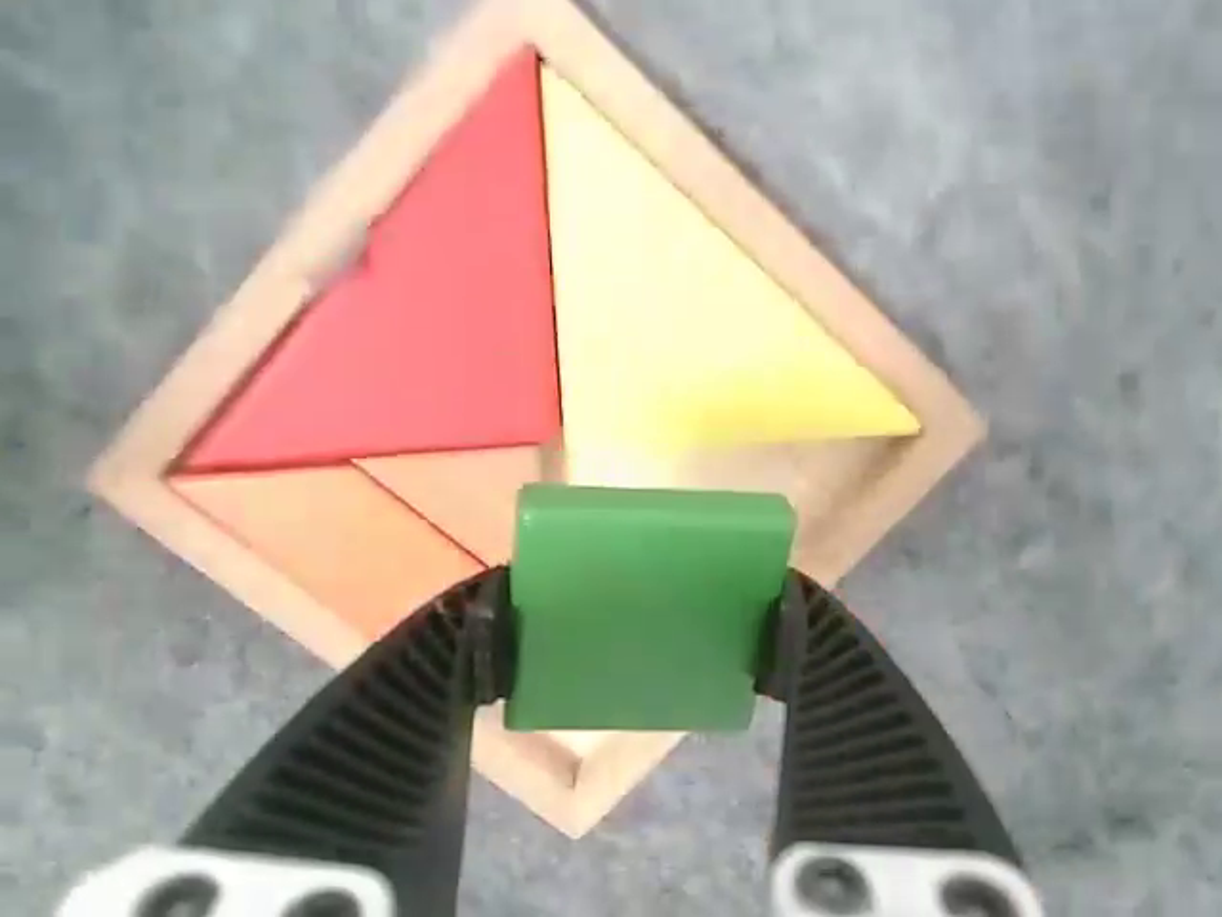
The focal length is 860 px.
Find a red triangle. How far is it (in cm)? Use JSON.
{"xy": [421, 325], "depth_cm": 15.7}
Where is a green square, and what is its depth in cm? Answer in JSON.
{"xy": [646, 608], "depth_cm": 12.2}
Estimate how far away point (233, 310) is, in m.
0.156
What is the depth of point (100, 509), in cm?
16.9
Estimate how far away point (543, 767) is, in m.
0.177
